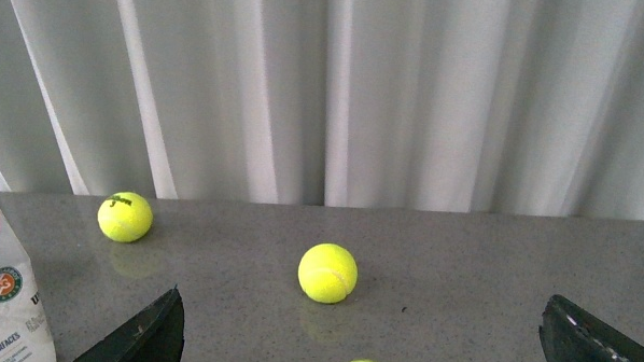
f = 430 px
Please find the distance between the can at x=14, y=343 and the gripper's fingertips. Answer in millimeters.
355
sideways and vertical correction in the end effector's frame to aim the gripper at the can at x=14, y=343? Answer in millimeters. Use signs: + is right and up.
(-251, -192)
